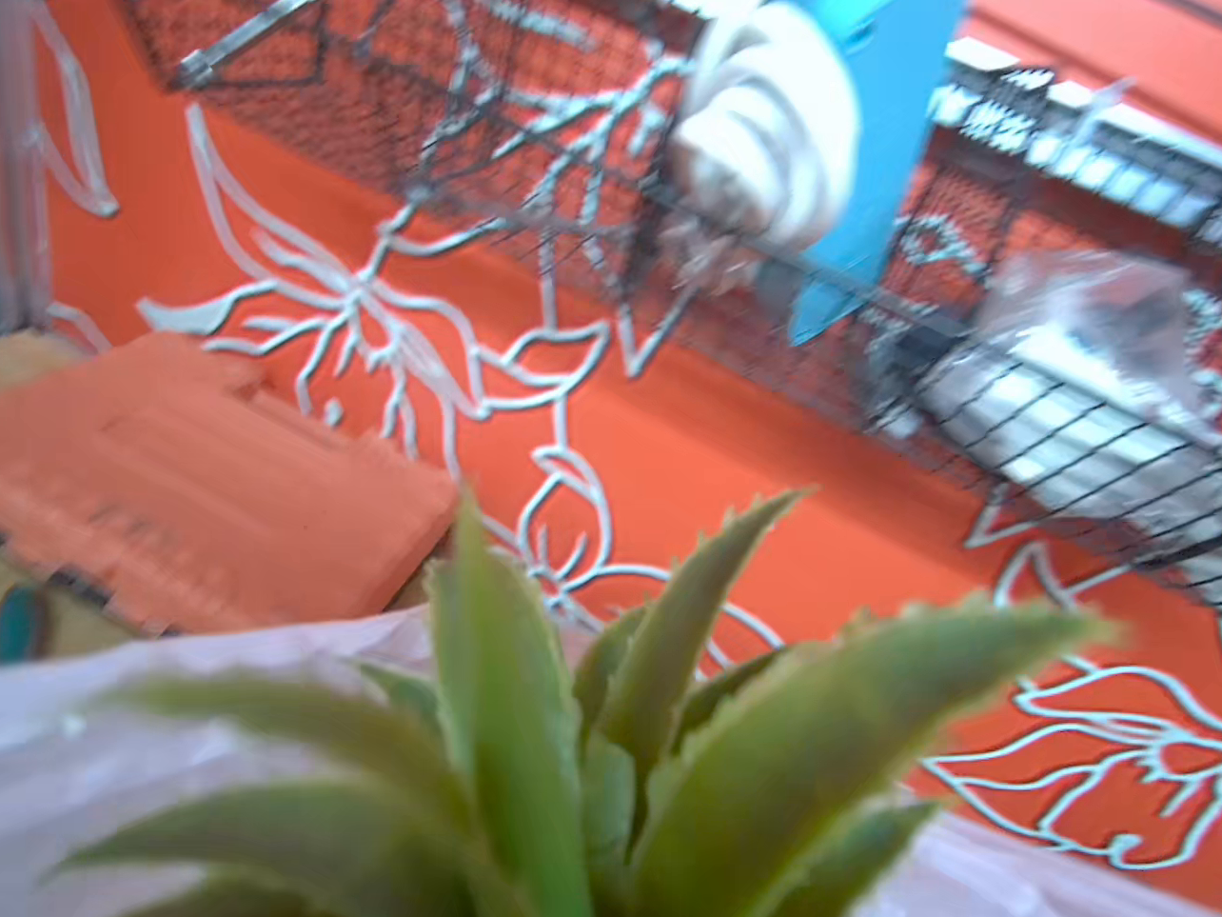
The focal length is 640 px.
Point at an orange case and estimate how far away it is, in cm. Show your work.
Pixel: (138, 474)
Edge pixels: (0, 392), (393, 598)
Size in pixels = sqrt((393 - 0)^2 + (598 - 392)^2) = 444 px
Actual size: about 26.8 cm
Depth = focal length * actual size / size in pixels = 640 * 26.8 / 444 = 38.6 cm
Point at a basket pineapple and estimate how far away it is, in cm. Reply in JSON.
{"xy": [588, 851], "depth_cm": 7.1}
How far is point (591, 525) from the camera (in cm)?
48.2
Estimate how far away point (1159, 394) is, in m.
0.220
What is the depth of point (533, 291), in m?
0.427
